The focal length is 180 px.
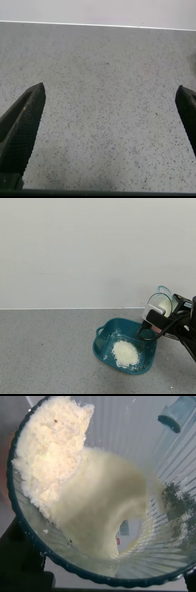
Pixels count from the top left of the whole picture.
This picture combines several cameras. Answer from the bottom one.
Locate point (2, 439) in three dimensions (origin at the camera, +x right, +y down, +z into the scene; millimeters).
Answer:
(-162, -93, 295)

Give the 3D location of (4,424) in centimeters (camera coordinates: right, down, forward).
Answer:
(-16.3, -12.0, 30.2)

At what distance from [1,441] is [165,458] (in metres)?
0.282

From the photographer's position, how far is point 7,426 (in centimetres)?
30.8

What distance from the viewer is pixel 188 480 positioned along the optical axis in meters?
0.099

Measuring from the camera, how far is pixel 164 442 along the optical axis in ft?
0.353

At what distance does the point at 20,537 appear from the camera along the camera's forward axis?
3.07 inches

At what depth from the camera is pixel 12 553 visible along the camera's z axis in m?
0.071

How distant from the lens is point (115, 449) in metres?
0.119

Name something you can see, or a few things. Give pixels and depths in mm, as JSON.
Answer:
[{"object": "cup", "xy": [194, 467], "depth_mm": 97}]

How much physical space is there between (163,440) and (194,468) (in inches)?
1.00

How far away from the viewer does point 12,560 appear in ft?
0.226

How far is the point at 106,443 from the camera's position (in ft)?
0.384
